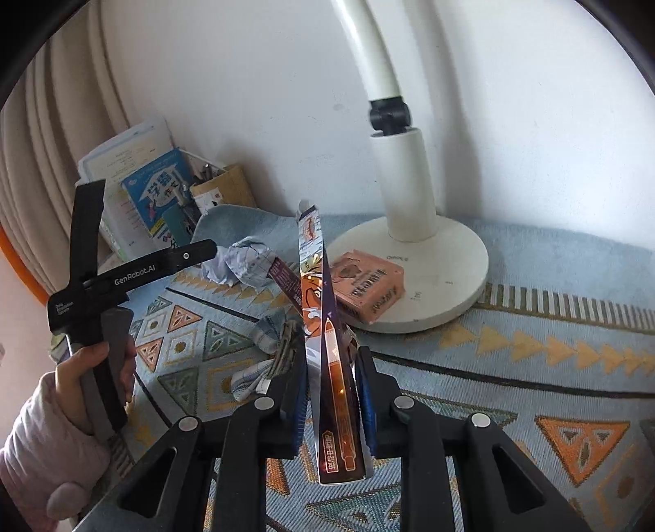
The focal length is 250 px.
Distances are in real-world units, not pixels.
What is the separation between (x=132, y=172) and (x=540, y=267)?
674 millimetres

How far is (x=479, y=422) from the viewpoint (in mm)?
64

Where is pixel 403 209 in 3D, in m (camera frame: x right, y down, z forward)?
(0.069, -0.076, 0.220)

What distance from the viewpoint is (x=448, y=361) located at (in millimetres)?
157

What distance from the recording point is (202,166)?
16.73 inches

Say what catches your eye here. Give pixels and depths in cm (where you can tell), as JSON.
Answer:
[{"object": "white desk lamp", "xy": [451, 261]}, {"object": "long flat orange-and-dark pen package", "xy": [315, 261], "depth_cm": 14.3}, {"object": "small orange box", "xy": [368, 287]}]

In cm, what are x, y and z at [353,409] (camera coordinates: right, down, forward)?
(0.9, 4.8, 9.5)

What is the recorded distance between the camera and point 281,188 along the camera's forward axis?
1.268ft

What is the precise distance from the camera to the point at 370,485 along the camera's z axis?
0.11 meters

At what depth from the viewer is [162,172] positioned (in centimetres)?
40.2

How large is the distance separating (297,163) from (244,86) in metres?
0.16

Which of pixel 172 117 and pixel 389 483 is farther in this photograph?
pixel 172 117

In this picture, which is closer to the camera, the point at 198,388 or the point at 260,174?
the point at 198,388

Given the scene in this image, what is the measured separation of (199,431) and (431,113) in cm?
31.3

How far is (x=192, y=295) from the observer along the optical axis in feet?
1.10

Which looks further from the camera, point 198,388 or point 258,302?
point 258,302

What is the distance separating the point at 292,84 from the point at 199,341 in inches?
13.58

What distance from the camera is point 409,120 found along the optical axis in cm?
17.3
